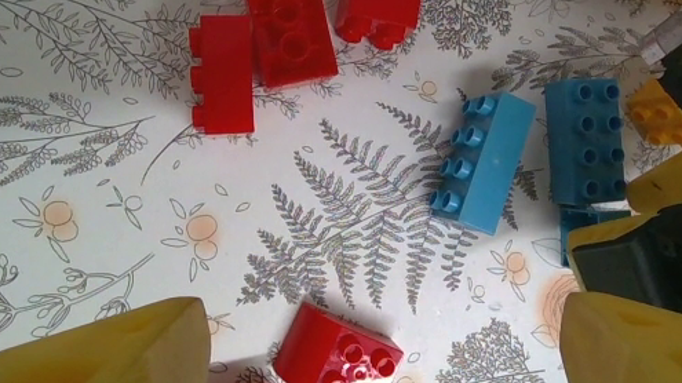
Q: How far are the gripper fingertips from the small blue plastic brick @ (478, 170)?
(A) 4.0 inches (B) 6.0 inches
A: B
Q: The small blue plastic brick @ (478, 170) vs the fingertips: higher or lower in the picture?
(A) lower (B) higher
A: B
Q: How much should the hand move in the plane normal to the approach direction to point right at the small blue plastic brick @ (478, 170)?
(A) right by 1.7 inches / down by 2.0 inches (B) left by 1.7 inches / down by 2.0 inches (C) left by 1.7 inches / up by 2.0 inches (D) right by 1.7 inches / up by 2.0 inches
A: A
